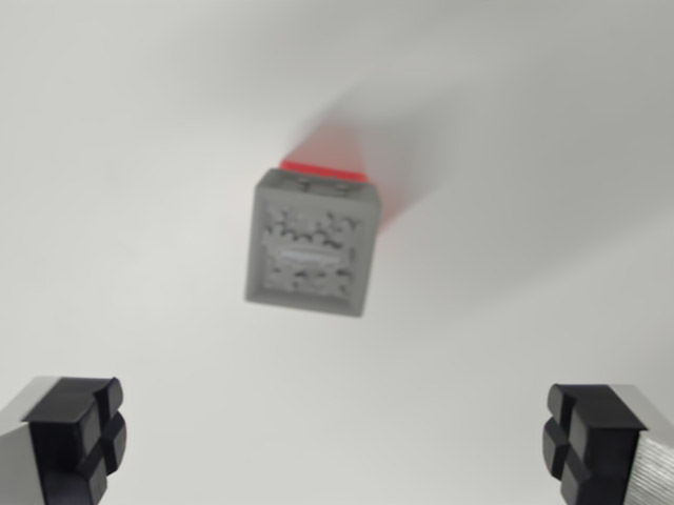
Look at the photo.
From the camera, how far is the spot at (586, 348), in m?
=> Approx. 0.361 m
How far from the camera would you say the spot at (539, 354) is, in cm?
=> Approx. 36.2 cm
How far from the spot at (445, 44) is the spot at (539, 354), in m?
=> Approx. 0.213 m
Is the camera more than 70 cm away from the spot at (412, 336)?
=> No
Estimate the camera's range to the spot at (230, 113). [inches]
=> Approx. 12.5 in
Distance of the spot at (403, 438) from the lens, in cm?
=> Approx. 38.0 cm
